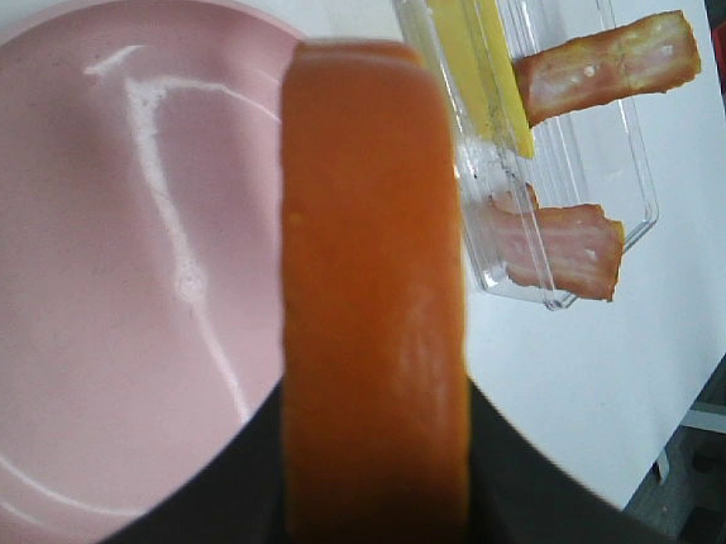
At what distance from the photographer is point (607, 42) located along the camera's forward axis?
37.1 centimetres

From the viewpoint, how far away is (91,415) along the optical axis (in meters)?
0.217

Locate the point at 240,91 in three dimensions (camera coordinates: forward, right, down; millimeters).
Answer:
(252, -50, -74)

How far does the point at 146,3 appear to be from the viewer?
0.203m

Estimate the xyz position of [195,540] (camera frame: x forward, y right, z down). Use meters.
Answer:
(0.065, -0.017, 0.027)

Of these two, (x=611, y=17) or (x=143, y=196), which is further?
(x=611, y=17)

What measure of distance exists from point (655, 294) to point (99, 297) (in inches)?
17.40

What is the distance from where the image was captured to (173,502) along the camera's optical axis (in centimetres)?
7.3

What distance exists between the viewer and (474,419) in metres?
0.091

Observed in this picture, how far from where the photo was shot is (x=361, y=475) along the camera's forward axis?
0.222ft

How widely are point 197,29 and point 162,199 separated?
6.4 centimetres

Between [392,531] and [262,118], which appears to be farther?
[262,118]

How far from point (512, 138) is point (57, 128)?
19.6 cm

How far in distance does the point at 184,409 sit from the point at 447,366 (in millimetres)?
191

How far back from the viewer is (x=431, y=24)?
31.7cm

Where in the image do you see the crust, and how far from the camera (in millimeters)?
(372, 275), 65 millimeters

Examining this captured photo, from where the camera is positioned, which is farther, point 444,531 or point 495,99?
point 495,99

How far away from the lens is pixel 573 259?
304 millimetres

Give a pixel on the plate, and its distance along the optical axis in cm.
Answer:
[81, 287], 21.5 cm
